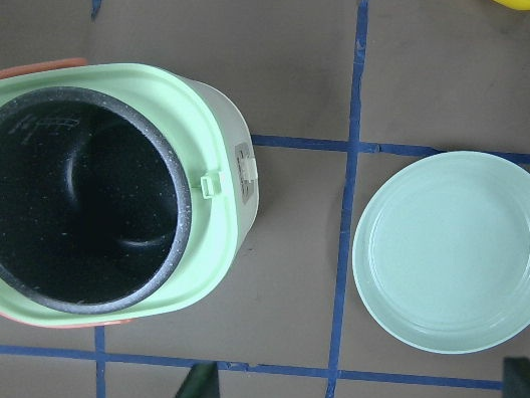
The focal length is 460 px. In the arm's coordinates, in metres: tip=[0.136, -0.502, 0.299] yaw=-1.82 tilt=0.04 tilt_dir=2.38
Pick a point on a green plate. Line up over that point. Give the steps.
Green plate: pixel (458, 248)
Going straight down, the gripper lands at: (342, 220)
Offset right in the picture ~ 0.114 m
Offset up in the picture ~ -0.030 m
Picture right, in the arm's axes = (cos(yaw), sin(yaw)) = (cos(-1.82), sin(-1.82)) = (-0.247, -0.969)
Picture up, in the arm's axes = (-sin(yaw), cos(yaw)) = (0.969, -0.247)
Move = offset right * picture right + offset up * picture up = 0.114 * (-0.247, -0.969) + (-0.030) * (0.969, -0.247) = (-0.057, -0.103) m
Goal = tip + move = (0.136, -0.502) + (-0.057, -0.103) = (0.079, -0.605) m
Length of the move = sqrt((-0.057)**2 + (-0.103)**2) = 0.118 m
Lined up already (within 0.02 m)? 0.118 >= 0.02, so no
